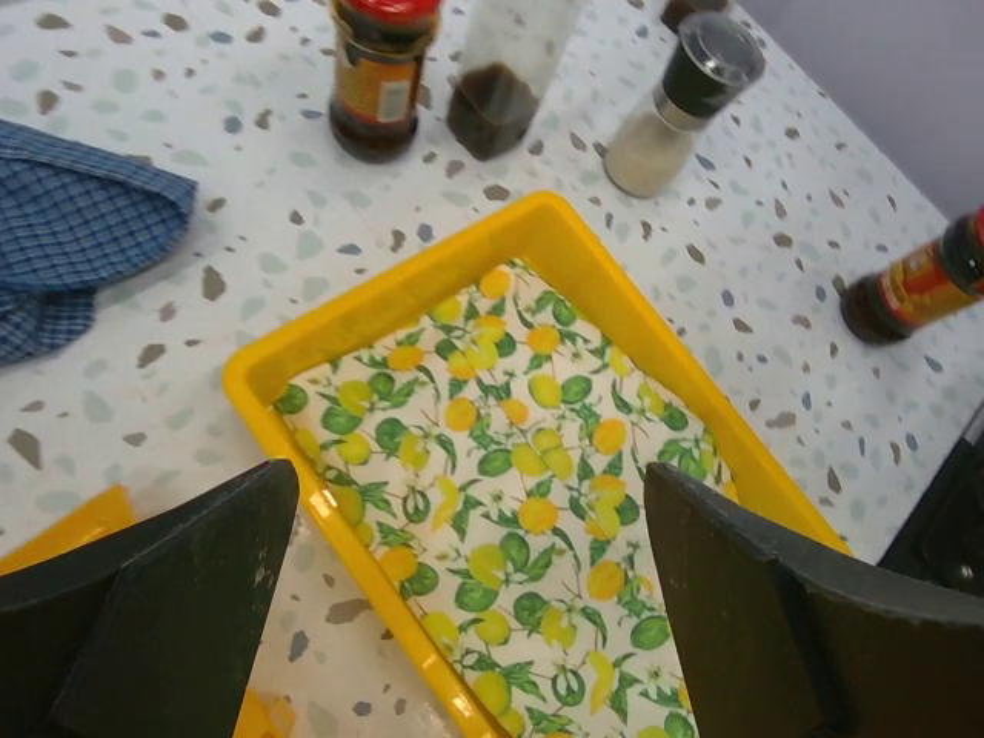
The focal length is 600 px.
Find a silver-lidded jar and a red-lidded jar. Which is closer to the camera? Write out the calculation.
Silver-lidded jar: pixel (715, 62), depth ~ 39.1 cm
Red-lidded jar: pixel (938, 280), depth ~ 44.3 cm
Comparison: 39.1 < 44.3
Answer: silver-lidded jar
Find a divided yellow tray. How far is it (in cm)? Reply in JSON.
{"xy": [541, 231], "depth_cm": 41.4}
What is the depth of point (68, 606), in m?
0.07
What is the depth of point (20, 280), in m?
0.31
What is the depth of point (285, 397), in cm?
35.7
